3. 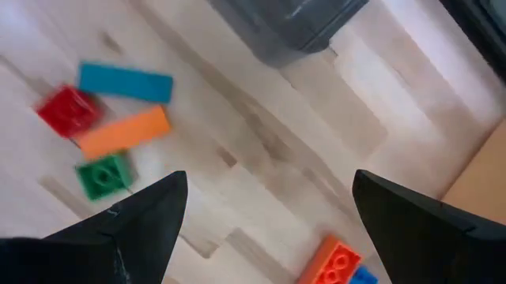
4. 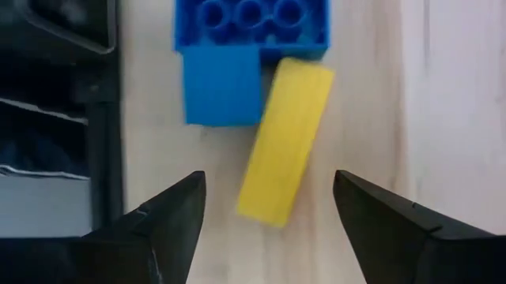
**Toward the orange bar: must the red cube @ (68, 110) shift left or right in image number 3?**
Right

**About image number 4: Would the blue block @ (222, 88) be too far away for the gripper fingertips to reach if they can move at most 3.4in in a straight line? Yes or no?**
No

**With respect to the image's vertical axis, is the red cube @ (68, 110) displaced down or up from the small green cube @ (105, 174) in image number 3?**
Up

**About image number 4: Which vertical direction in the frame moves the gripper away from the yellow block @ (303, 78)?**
Down

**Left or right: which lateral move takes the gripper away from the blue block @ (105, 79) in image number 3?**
Right

